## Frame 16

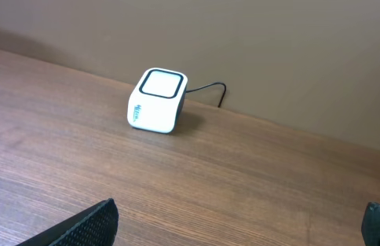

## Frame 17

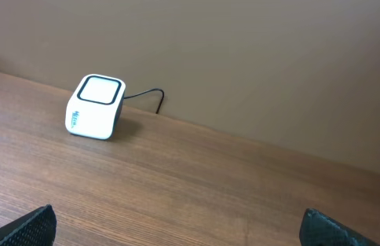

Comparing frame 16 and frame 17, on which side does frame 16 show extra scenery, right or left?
left

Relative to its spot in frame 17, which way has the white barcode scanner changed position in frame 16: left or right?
right

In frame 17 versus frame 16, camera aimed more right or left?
right

